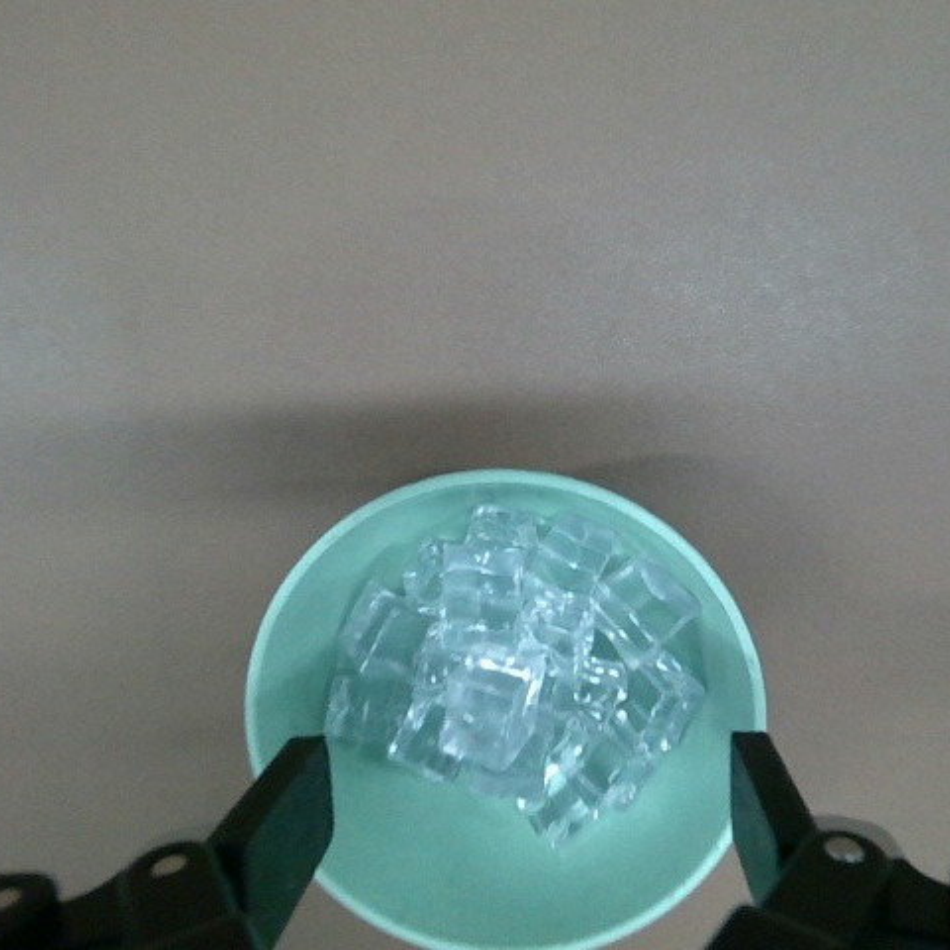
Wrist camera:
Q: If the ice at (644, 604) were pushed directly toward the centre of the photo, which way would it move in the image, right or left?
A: Left.
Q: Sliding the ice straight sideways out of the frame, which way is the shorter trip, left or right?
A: Right.
